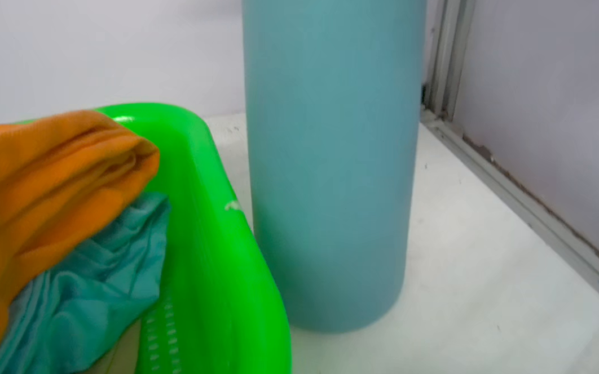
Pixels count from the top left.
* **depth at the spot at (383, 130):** 0.172 meters.
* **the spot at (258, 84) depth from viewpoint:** 0.175 meters.
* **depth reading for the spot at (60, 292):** 0.173 meters.
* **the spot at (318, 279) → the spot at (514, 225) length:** 0.194 meters.
